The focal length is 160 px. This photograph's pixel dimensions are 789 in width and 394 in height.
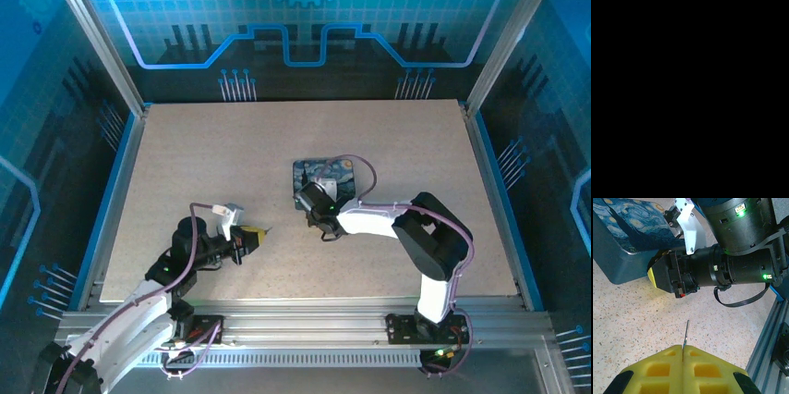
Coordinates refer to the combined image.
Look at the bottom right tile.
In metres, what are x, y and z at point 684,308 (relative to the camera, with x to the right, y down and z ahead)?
(-0.013, 0.025, 0.318)

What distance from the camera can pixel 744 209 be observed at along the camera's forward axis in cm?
12.5

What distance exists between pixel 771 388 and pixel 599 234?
42.0 cm

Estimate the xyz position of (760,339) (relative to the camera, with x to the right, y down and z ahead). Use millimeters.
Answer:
(176, 109, 413)

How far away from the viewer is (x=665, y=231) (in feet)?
0.972

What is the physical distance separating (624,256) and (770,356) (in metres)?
0.392

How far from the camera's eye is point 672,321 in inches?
11.04

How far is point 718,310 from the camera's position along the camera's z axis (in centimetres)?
37.8

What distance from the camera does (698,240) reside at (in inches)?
9.15

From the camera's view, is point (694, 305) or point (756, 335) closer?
point (694, 305)

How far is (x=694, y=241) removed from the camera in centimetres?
22.4

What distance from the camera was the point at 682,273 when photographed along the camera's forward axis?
215 millimetres

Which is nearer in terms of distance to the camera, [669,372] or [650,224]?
[669,372]

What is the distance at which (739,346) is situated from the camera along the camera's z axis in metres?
0.347

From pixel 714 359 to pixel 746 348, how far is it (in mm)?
317

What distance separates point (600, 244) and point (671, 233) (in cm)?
13.2

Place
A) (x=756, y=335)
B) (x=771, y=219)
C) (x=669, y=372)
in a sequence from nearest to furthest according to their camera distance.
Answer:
(x=669, y=372), (x=771, y=219), (x=756, y=335)
